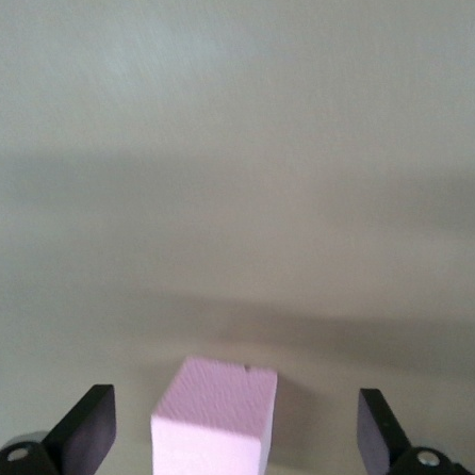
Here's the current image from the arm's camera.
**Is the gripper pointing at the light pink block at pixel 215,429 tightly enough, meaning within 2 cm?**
No.

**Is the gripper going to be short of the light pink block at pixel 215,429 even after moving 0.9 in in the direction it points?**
Yes.

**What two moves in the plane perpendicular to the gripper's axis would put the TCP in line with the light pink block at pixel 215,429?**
Left 1.5 cm, then down 3.5 cm.

